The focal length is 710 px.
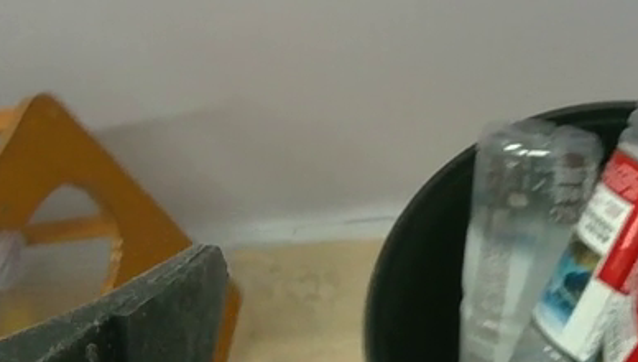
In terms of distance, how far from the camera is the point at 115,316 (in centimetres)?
10.8

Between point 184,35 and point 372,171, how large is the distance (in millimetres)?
216

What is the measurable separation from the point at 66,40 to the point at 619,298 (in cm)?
49.6

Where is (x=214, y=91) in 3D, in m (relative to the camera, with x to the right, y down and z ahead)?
(-0.086, -0.077, 0.635)

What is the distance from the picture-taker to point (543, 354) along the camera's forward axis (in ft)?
1.08

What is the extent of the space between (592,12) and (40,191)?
0.41m

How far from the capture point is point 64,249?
67.5 cm

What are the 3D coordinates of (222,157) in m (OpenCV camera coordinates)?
(-0.089, -0.023, 0.709)

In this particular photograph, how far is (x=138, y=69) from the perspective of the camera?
628mm

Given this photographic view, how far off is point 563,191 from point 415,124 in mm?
294

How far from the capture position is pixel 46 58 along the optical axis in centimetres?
63.8

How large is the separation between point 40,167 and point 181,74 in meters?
0.14

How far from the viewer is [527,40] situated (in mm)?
527

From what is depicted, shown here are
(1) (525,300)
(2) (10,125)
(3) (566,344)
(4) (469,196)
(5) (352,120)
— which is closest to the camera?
(3) (566,344)

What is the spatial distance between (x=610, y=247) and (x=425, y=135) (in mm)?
363

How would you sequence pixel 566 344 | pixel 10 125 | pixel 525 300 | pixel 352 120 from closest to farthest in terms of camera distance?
pixel 566 344
pixel 525 300
pixel 10 125
pixel 352 120

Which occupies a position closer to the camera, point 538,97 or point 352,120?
point 538,97

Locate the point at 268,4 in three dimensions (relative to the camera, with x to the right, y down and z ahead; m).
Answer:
(-0.035, -0.132, 0.545)

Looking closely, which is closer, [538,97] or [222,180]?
[538,97]

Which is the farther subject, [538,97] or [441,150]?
[441,150]

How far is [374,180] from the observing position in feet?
2.30

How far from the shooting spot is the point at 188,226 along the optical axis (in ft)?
2.69

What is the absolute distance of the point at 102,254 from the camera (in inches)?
26.02
